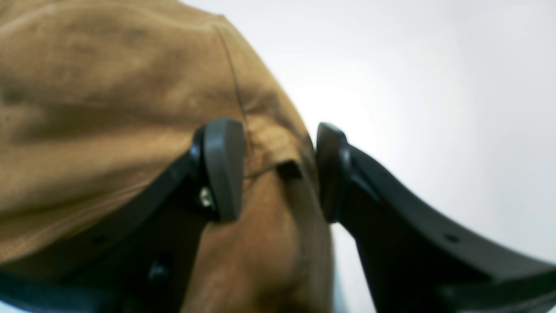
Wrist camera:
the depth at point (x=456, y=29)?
Estimated at 12.8 cm.
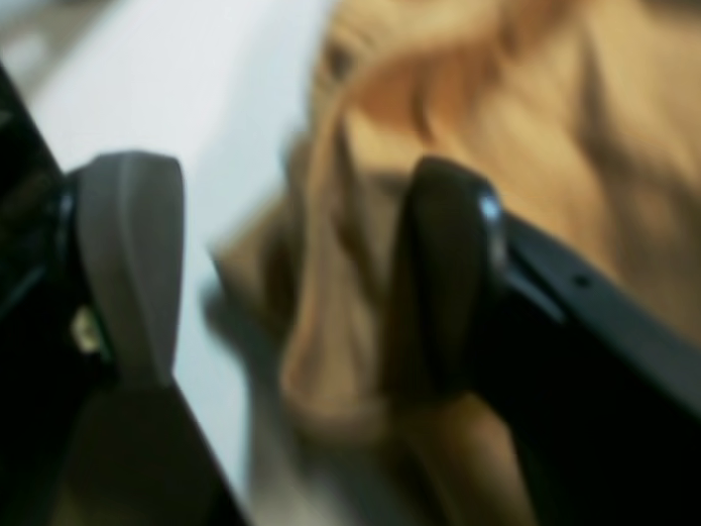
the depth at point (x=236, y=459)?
Estimated at 18.1 cm.
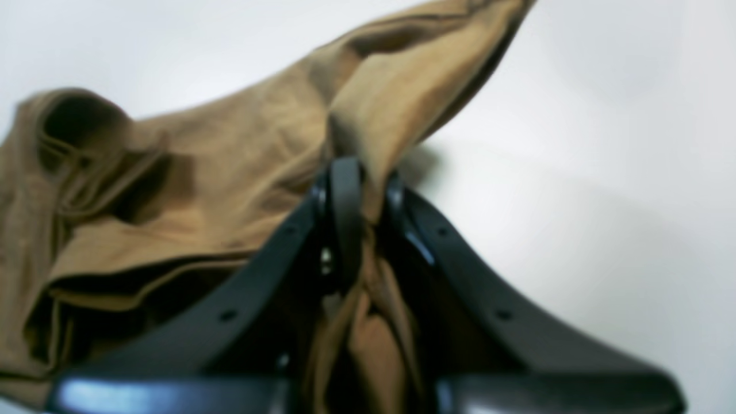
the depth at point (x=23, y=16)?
Estimated at 25.8 cm.
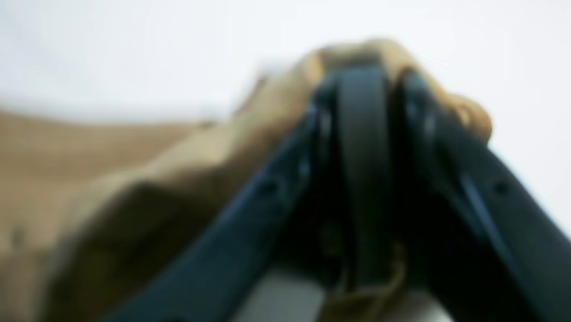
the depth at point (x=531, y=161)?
Estimated at 36.1 cm.
